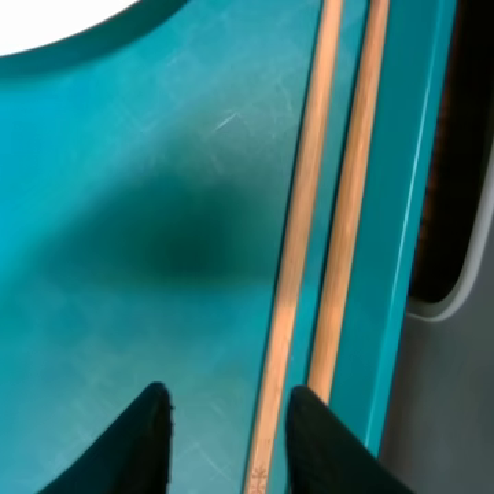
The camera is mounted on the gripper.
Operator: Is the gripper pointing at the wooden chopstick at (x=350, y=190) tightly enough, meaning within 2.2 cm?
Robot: No.
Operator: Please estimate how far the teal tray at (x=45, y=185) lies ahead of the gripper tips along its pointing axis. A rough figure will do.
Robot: ~6 cm.
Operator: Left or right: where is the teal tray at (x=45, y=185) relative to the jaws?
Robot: Left.
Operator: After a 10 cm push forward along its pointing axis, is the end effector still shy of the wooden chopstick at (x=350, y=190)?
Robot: No.
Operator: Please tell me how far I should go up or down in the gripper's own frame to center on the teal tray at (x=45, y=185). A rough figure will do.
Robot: Up by 3 cm.
